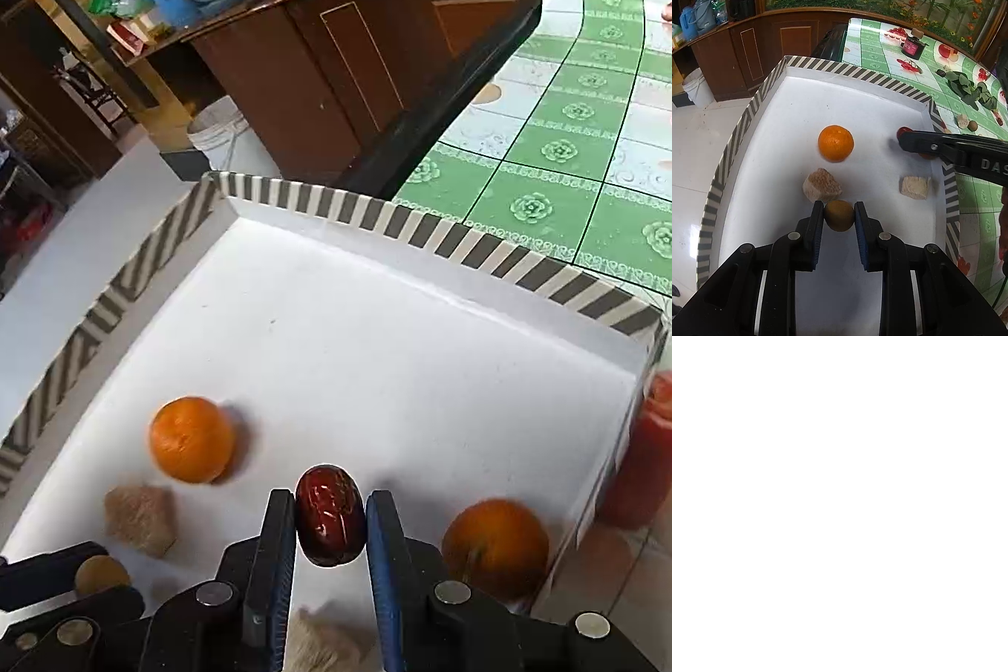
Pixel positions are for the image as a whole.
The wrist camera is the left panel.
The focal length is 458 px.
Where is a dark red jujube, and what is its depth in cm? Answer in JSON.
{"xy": [329, 514], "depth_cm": 11.5}
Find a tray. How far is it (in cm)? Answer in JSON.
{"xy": [392, 323], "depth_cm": 18.3}
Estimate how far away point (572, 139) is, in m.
0.203
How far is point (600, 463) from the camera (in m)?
0.129
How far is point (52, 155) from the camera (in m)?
2.703
